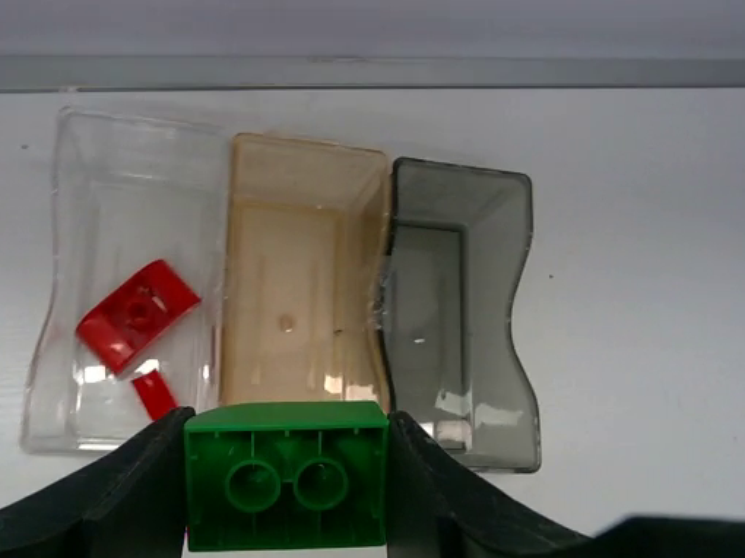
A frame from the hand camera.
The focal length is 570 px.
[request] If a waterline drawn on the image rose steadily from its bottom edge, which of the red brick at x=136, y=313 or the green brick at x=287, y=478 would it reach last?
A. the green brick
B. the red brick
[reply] B. the red brick
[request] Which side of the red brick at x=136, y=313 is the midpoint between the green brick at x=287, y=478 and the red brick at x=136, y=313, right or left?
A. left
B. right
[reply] B. right
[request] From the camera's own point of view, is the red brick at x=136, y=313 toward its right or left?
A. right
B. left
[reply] B. left
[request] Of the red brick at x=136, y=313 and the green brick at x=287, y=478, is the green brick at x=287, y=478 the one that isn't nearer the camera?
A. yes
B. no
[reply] B. no
